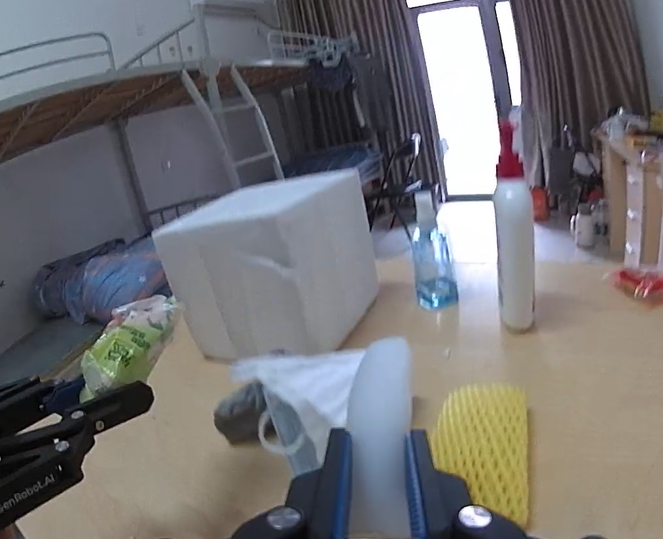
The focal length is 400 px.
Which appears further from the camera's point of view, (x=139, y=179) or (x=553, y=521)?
(x=139, y=179)

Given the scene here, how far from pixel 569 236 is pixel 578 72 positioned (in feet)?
4.859

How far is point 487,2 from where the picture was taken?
2.855 metres

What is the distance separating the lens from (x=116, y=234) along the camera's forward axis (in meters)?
2.443

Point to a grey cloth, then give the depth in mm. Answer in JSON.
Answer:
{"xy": [239, 413], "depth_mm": 291}

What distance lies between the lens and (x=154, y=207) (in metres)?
2.718

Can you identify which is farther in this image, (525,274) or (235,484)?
(525,274)

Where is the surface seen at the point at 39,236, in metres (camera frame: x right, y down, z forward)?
(-1.765, -0.281, 1.953)

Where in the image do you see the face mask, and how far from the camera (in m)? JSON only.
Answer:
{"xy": [305, 403], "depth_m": 0.203}

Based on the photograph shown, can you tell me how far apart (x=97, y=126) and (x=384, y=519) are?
2.902 m

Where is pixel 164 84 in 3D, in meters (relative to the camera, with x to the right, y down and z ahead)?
(-0.938, -1.053, 1.935)

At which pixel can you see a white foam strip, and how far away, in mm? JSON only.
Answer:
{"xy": [379, 415], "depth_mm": 118}

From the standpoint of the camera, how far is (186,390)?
1.313 ft

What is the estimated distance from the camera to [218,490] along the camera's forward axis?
10.20 inches

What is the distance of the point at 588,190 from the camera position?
243.2 centimetres

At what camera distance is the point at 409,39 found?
3238 millimetres

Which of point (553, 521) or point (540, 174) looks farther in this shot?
point (540, 174)

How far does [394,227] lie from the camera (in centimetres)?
329.8

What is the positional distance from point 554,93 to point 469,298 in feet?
10.590

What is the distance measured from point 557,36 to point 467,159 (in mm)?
1511
